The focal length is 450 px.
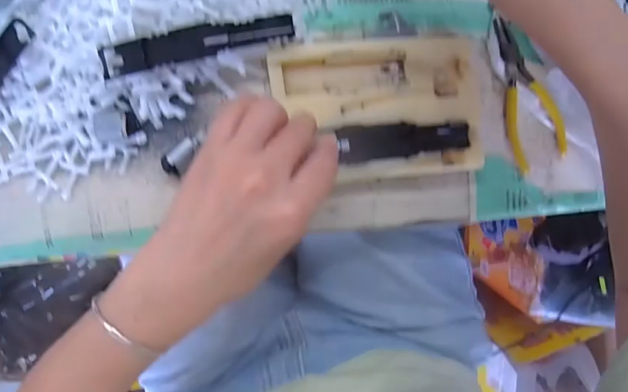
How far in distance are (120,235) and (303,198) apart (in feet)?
0.505

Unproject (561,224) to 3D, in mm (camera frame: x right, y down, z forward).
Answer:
(345, 29, 561)

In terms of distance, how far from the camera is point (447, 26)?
0.304 meters

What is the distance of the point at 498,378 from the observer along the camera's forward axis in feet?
2.334

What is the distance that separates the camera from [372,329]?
392 mm

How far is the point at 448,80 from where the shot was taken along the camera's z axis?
11.51 inches

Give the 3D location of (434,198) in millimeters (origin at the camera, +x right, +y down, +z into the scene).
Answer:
(87, 0, 321)

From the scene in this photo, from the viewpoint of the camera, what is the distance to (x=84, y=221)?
29.0 cm

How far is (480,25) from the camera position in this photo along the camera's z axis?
307 millimetres

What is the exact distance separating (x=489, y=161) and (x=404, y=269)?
0.114 m

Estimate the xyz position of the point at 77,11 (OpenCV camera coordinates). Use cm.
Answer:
(-14.6, -12.6, 24.8)

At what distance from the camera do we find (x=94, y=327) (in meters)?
0.227

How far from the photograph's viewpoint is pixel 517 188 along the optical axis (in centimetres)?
32.6

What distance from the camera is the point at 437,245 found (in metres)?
0.381
